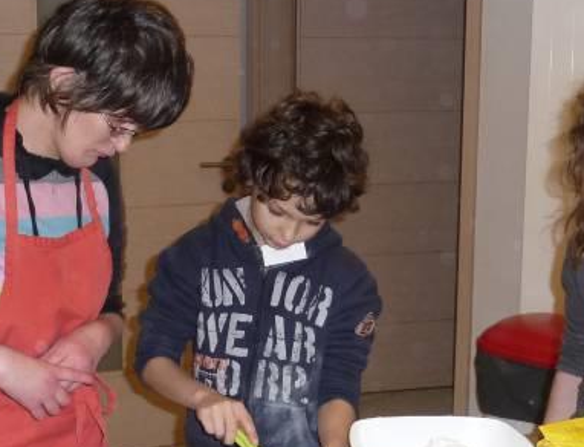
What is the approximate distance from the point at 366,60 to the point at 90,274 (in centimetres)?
274

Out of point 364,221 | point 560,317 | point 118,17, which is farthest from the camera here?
point 364,221

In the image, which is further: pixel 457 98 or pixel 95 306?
pixel 457 98

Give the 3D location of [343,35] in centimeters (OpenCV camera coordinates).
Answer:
(20, -71, 413)

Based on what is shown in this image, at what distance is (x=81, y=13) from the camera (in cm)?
138

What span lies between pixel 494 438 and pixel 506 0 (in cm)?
201

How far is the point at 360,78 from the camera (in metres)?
4.18

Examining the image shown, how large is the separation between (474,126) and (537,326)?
2.34 feet

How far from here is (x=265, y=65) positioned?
3.93 meters

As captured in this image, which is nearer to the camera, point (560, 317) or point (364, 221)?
point (560, 317)

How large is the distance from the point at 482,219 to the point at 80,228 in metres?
1.85

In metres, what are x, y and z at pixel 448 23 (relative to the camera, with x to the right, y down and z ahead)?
(0.62, -0.79, 4.30)

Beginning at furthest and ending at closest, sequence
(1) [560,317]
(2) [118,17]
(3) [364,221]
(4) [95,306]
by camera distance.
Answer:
(3) [364,221] → (1) [560,317] → (4) [95,306] → (2) [118,17]

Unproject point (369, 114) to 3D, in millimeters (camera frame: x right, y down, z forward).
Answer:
(301, -425, 4206)

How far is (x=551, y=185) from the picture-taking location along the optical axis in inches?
118

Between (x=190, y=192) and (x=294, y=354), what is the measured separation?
2143 millimetres

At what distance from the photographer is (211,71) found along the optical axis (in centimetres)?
375

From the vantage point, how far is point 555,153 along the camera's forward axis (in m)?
2.99

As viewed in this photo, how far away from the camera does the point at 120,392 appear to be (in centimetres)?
369

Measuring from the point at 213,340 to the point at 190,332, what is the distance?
0.05m

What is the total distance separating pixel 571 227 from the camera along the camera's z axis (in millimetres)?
1823

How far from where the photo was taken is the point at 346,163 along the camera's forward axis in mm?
1573

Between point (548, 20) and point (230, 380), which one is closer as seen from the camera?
point (230, 380)
